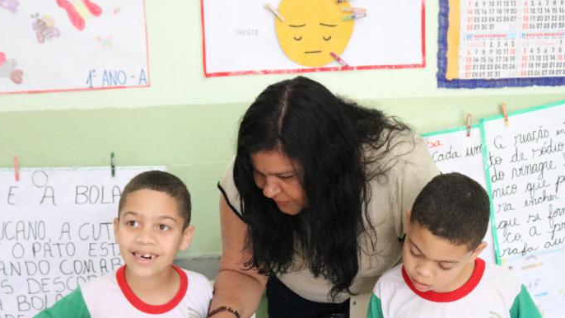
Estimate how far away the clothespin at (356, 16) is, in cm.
209.6
